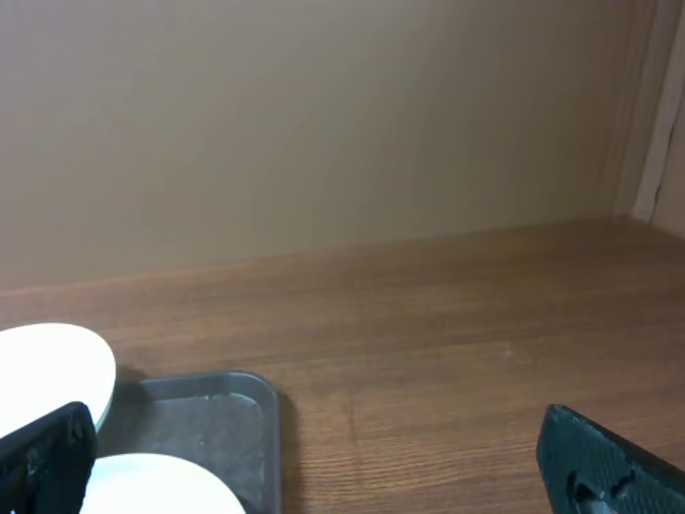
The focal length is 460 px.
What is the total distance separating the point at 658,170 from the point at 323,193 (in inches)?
18.57

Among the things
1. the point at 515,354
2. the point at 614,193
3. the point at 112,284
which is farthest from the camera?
the point at 614,193

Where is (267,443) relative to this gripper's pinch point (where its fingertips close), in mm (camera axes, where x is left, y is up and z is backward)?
(48, -99, -233)

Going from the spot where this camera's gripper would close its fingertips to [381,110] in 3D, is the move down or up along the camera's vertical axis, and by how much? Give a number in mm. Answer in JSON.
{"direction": "up", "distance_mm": 216}

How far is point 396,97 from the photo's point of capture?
572 mm

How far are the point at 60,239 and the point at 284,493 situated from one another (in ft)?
1.479

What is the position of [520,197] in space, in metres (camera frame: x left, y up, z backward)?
(-0.249, 0.084, -0.665)

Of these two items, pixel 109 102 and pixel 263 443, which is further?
pixel 109 102

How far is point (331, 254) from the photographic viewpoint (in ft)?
2.057

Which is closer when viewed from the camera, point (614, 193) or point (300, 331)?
point (300, 331)

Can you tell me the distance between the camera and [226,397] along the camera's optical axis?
37.7 centimetres

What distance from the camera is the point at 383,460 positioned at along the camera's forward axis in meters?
0.317

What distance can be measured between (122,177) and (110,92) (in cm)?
9.9

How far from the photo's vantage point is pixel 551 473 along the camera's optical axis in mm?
93

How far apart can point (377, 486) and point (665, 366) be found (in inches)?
10.59

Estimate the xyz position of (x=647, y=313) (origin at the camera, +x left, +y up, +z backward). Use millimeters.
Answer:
(-298, -55, -467)

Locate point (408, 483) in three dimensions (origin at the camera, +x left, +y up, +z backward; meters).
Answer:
(-0.042, -0.146, -0.300)

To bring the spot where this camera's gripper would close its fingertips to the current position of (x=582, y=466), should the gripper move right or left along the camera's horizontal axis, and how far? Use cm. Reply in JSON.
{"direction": "right", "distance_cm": 4.7}

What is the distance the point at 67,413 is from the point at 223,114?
1.659 feet

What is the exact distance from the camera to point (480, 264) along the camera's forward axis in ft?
1.906

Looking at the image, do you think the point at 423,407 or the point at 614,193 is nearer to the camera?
the point at 423,407

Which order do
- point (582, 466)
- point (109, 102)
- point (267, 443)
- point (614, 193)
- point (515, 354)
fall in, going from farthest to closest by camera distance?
point (614, 193) > point (109, 102) > point (515, 354) > point (267, 443) > point (582, 466)

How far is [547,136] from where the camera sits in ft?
2.076

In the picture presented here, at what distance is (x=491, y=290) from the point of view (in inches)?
20.52

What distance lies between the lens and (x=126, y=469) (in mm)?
292

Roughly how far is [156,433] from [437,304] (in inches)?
11.81

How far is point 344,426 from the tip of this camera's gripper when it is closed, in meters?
0.268
